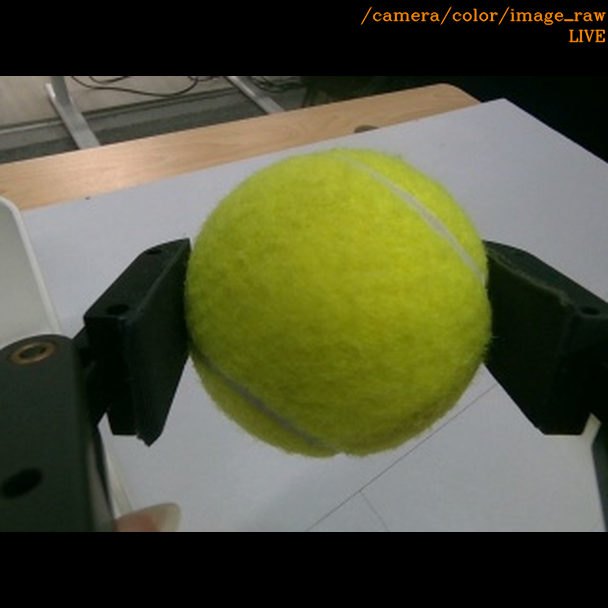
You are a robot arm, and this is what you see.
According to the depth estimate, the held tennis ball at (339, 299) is 7.6 centimetres from the camera.
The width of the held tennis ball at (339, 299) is 6.7 centimetres.
